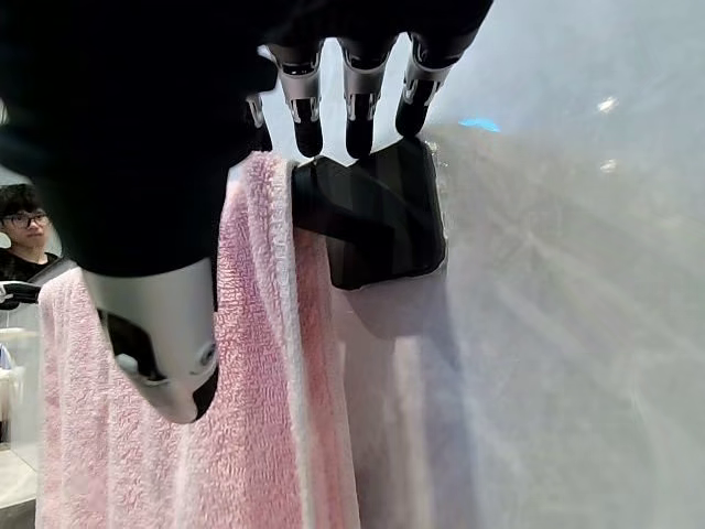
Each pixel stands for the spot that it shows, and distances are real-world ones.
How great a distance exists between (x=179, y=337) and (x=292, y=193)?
0.073 meters

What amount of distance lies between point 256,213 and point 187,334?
0.224 ft

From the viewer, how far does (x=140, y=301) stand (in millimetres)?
60

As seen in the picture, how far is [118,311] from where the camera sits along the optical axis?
0.061m

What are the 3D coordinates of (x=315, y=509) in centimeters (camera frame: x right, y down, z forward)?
(-0.7, 8.0, 12.2)

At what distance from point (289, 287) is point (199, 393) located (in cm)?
4.9

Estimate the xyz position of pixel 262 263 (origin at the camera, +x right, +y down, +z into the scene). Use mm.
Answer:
(-26, -6, 125)

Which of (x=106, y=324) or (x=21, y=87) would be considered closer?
(x=21, y=87)

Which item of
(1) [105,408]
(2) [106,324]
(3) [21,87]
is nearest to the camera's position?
(3) [21,87]

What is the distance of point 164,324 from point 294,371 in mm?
62

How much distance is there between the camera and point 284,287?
0.120 metres

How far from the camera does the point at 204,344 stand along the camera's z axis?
0.239 feet

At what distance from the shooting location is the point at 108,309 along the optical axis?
0.062 meters

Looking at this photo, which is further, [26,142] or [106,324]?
[106,324]

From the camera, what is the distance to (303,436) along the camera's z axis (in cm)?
11.6

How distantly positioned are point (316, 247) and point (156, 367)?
8.2 centimetres

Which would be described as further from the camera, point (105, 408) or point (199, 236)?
point (105, 408)

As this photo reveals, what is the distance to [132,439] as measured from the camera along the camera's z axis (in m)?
0.166

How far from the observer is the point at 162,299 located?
0.200ft

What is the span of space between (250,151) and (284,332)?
0.242ft

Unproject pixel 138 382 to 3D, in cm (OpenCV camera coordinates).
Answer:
(-4.1, 2.1, 7.2)

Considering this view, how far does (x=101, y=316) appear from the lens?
6.5 centimetres

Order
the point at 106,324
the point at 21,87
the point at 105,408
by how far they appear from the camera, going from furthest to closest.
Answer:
the point at 105,408
the point at 106,324
the point at 21,87
